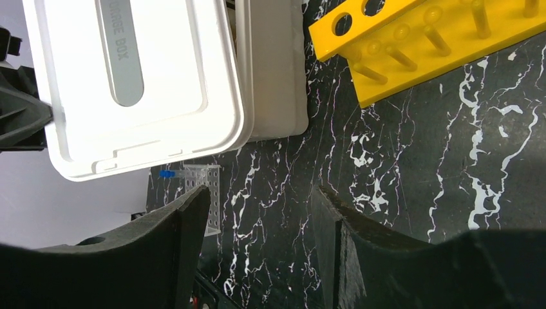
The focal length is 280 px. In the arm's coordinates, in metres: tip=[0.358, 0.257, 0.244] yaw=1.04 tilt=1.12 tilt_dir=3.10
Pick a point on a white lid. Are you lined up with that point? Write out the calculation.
White lid: at (150, 111)
Going straight down, the gripper lands at: (403, 178)
Offset right in the picture ≈ -0.164 m
Offset up in the picture ≈ 0.070 m
Picture right, in the arm's axes = (cos(yaw), sin(yaw)) = (cos(1.04), sin(1.04)) = (0.506, 0.862)
Picture up, in the arm's axes = (-sin(yaw), cos(yaw)) = (-0.862, 0.506)
Move = offset right × picture right + offset up × picture up = -0.164 × (0.506, 0.862) + 0.070 × (-0.862, 0.506) = (-0.143, -0.106) m
Goal = tip + move = (0.358, 0.257) + (-0.143, -0.106) = (0.215, 0.151) m
Length of the move = √((-0.143)² + (-0.106)²) = 0.178 m
Lined up (within 0.02 m)? 0.178 ≥ 0.02, so no
